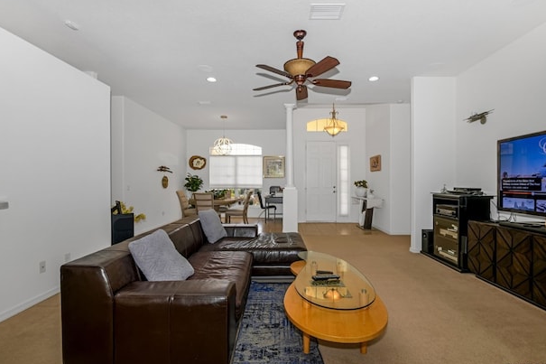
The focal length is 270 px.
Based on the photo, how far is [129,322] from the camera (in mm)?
1548

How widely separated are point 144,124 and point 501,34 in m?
6.45

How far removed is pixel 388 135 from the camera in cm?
601

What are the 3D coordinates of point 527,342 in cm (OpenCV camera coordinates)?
(194, 123, 200)

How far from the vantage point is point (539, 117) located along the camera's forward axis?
294 cm

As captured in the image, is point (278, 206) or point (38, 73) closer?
point (38, 73)

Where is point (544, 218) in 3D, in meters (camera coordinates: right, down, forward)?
(2.95, 0.39, 2.86)

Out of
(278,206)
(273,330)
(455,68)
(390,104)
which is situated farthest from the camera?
(278,206)

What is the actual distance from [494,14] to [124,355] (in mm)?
4252

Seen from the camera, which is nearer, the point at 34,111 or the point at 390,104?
the point at 34,111

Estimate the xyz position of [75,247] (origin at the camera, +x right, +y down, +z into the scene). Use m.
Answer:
(-2.38, 0.80, 3.30)

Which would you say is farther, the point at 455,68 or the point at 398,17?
the point at 455,68

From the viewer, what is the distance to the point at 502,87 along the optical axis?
3462 millimetres

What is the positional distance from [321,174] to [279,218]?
215 centimetres

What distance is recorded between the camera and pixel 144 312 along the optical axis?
1.54 meters

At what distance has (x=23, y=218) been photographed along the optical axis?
2.70 m

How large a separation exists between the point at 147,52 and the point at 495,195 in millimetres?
4995

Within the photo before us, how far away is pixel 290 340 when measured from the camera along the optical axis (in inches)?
80.8

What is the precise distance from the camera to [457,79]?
4401mm

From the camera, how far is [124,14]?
273 cm

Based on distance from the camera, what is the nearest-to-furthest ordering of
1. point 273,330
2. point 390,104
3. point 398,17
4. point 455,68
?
1. point 273,330
2. point 398,17
3. point 455,68
4. point 390,104

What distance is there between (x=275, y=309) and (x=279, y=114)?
5.21 meters

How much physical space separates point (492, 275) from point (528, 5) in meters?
2.83
